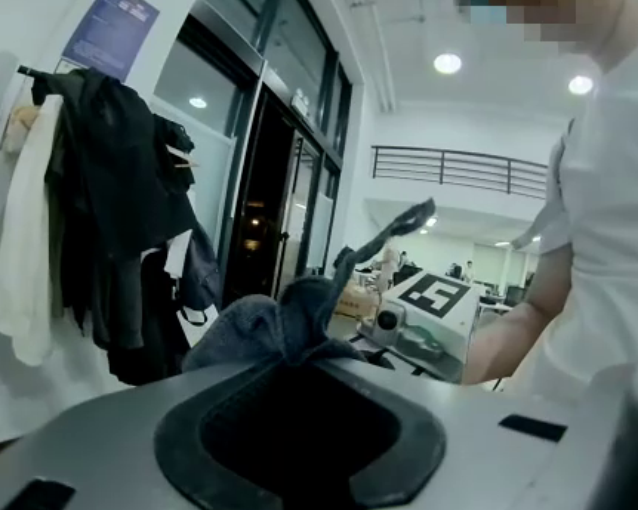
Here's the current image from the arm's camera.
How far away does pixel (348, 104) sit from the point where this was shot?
Roughly 4.07 metres.
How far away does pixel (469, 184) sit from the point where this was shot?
Roughly 4.01 metres.
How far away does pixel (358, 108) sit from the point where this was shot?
Roughly 4.03 metres.
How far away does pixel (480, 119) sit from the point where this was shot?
Roughly 3.84 metres.
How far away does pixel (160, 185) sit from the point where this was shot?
Roughly 0.55 metres.
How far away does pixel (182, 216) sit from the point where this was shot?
Roughly 0.62 metres.
